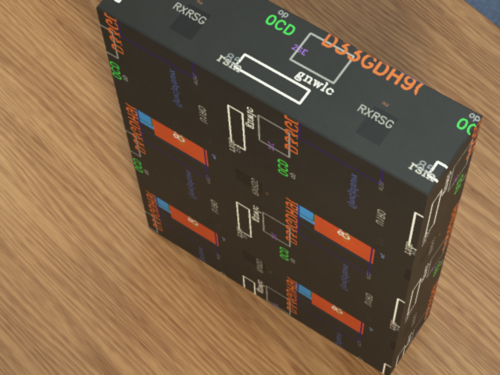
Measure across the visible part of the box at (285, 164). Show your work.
True size ≈ 22.5 cm
Edge pixels: (112, 71), (445, 251)
Apparent size = √((445 - 112)² + (251 - 71)²) = 379 px
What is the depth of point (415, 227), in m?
0.628
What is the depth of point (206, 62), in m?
0.630
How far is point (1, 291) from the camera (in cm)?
87.1
